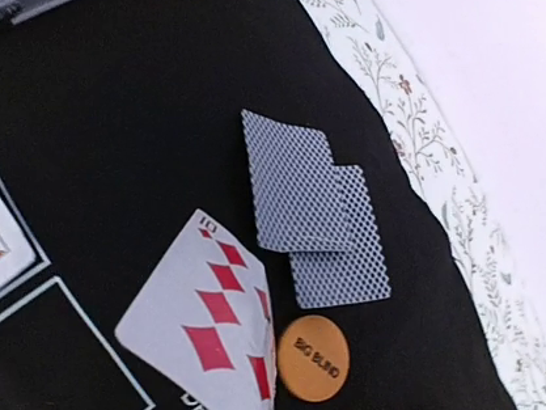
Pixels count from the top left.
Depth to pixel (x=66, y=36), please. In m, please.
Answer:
0.201 m
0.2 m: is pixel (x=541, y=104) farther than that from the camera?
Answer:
yes
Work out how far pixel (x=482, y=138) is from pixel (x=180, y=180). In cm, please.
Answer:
30.8 cm
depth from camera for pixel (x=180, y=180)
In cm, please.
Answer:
21.9 cm
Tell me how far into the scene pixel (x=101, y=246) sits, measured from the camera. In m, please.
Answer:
0.186 m
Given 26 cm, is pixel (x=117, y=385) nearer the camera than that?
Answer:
yes
